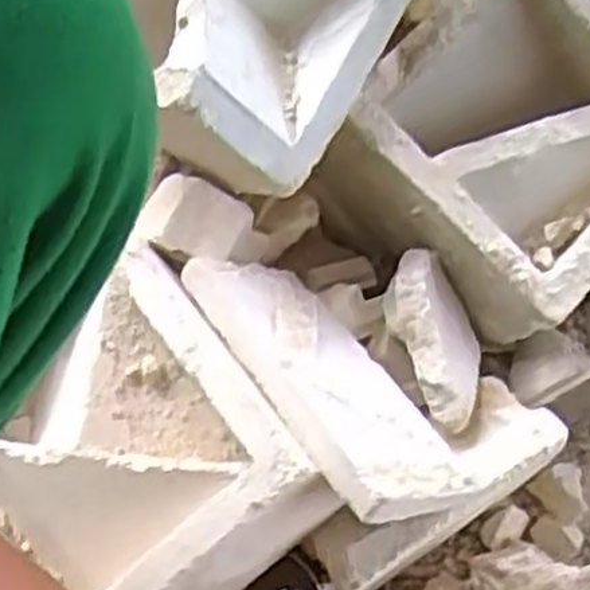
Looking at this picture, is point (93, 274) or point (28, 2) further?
point (93, 274)

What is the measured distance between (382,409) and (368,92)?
0.210 m

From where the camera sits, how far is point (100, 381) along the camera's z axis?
0.563m

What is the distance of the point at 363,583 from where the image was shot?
559 mm

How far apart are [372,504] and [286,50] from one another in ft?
0.973

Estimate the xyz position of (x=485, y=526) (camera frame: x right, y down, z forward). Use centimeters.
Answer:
(12.7, 15.5, 66.4)

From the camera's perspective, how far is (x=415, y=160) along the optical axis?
631 mm

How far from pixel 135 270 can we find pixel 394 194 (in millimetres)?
178

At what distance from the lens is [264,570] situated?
58.3 cm

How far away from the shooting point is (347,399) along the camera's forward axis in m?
0.567

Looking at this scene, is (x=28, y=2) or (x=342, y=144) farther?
(x=342, y=144)

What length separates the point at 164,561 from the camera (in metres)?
0.506

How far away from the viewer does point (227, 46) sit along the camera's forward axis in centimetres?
57.9

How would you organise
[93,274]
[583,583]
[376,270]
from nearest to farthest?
[93,274] < [583,583] < [376,270]

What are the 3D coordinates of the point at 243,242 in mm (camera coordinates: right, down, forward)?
(-34, -34, 644)

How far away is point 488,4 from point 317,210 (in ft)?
0.579

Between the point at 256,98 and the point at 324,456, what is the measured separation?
0.709ft

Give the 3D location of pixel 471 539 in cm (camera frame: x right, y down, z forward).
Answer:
(11.7, 16.4, 66.3)

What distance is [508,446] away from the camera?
0.616 metres

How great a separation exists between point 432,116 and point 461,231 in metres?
0.099

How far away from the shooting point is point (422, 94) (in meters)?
0.680

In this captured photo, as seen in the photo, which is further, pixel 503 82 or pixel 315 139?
pixel 503 82

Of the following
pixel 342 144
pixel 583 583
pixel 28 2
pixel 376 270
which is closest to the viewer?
pixel 28 2
